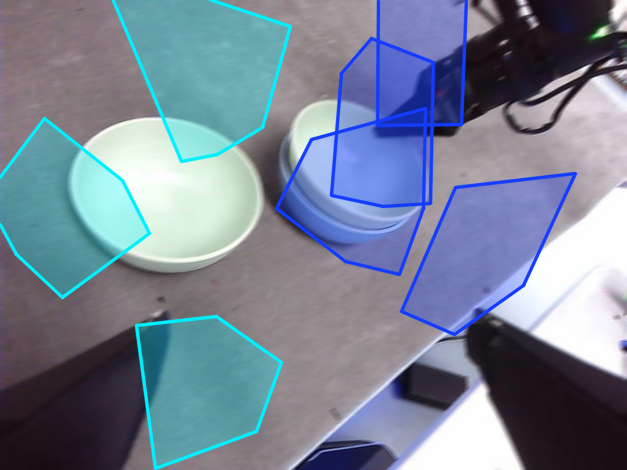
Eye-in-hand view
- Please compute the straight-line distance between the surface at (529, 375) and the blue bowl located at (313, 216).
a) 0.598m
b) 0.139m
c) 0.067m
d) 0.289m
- d
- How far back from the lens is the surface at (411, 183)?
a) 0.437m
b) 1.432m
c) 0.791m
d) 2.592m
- a
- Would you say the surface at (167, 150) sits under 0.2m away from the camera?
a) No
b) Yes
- a
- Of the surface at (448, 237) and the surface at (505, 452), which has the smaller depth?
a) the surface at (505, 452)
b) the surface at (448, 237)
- a
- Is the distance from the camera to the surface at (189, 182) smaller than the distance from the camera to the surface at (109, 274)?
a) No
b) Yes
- a
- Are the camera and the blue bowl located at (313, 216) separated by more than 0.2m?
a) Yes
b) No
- a
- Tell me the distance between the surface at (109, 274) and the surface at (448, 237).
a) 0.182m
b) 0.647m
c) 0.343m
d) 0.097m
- c
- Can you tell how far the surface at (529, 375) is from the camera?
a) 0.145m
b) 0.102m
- b
